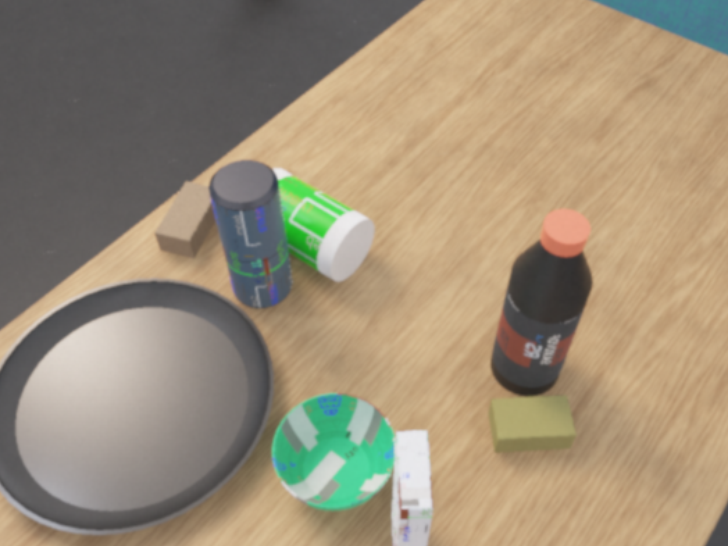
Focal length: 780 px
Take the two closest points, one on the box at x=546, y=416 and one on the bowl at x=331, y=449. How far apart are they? Roughly 8 centimetres
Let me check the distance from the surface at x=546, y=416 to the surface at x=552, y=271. Roughly 13 centimetres
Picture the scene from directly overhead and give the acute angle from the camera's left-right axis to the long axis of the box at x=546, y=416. Roughly 3°
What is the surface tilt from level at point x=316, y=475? Roughly 0°
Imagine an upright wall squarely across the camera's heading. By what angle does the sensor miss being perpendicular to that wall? Roughly 38°
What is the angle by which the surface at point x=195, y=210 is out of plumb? Roughly 89°
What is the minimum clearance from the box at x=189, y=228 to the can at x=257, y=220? Roughly 5 centimetres
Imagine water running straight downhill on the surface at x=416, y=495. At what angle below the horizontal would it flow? Roughly 0°
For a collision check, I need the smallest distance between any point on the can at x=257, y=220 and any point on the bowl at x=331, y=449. Roughly 12 centimetres
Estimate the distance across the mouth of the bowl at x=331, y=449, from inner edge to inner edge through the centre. Roughly 9 centimetres
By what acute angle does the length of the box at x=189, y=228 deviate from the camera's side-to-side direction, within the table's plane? Roughly 73°
